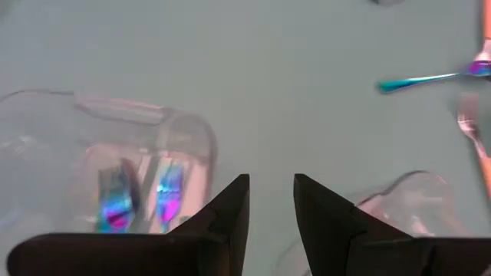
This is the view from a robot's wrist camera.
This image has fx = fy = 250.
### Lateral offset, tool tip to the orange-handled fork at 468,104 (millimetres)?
right 312 millimetres

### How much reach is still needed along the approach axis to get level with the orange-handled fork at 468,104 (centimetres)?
26.1 centimetres

